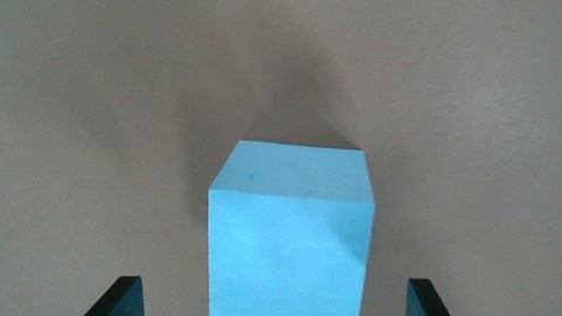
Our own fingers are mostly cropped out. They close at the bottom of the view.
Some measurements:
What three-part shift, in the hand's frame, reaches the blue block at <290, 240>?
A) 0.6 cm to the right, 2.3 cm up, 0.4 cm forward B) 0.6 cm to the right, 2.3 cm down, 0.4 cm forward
A)
